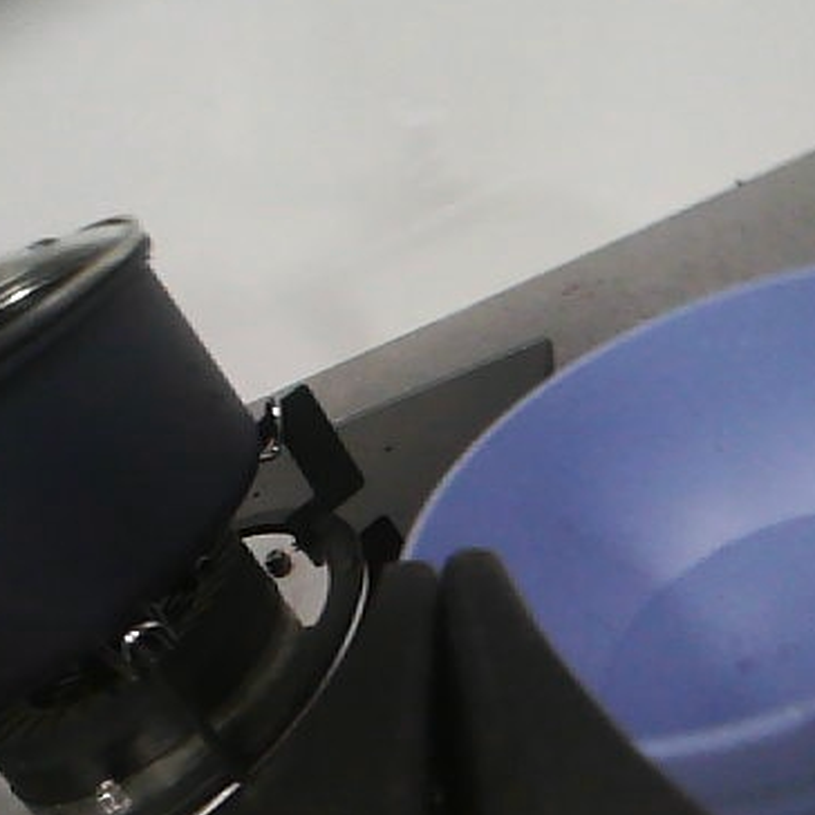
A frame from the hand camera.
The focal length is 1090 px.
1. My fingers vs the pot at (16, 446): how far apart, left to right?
11.4 centimeters left
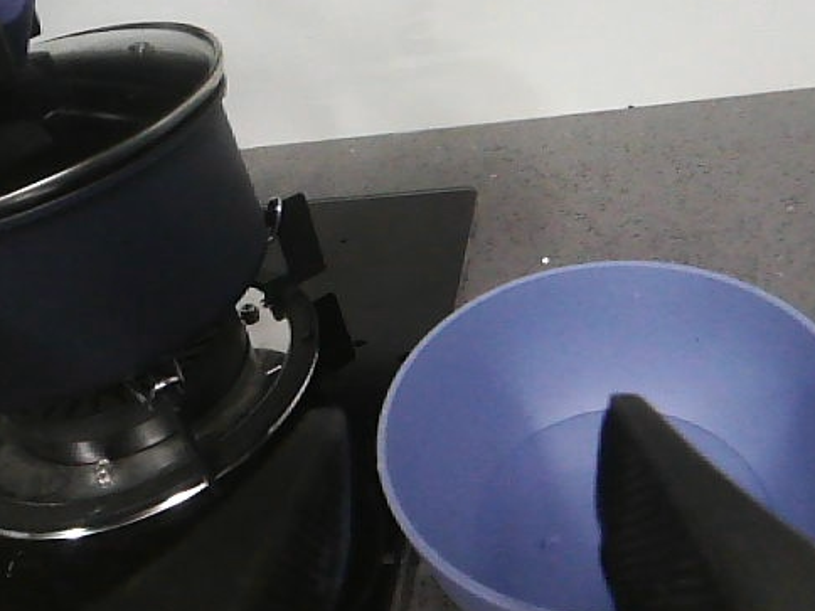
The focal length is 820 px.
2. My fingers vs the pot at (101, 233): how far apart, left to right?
13.0 centimeters left
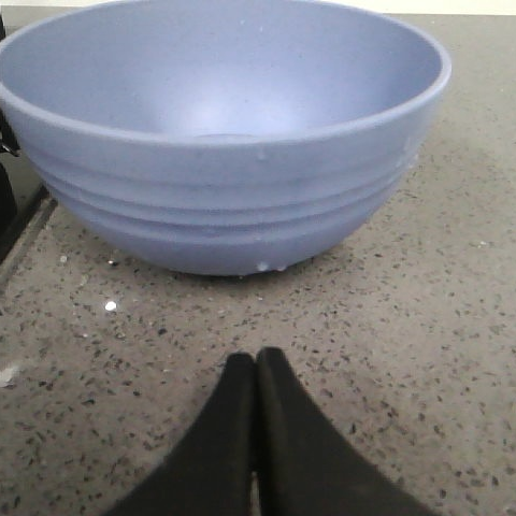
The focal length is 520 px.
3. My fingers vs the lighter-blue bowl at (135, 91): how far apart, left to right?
5.5 centimeters left
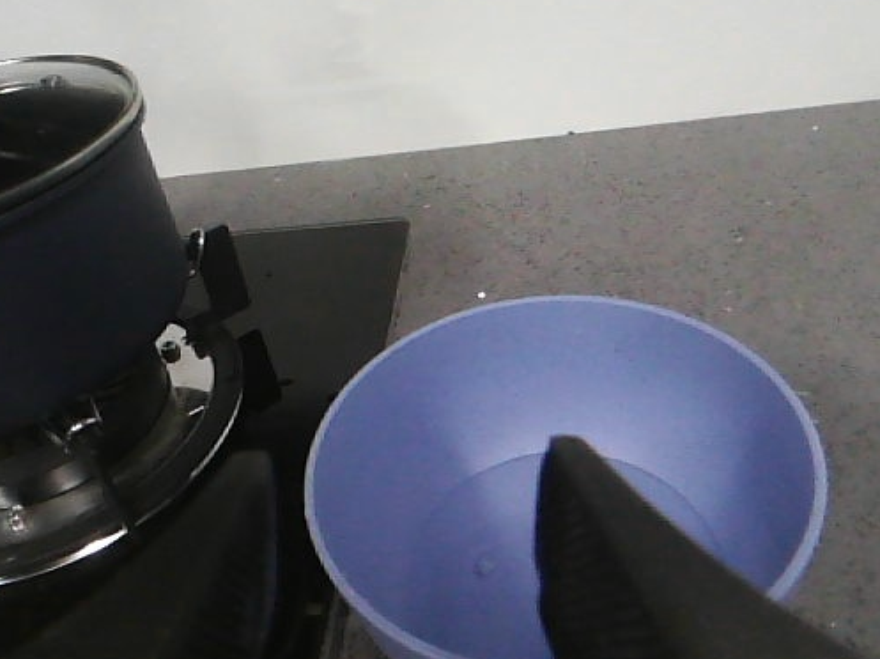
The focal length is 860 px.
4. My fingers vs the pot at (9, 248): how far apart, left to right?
13.0 centimeters left
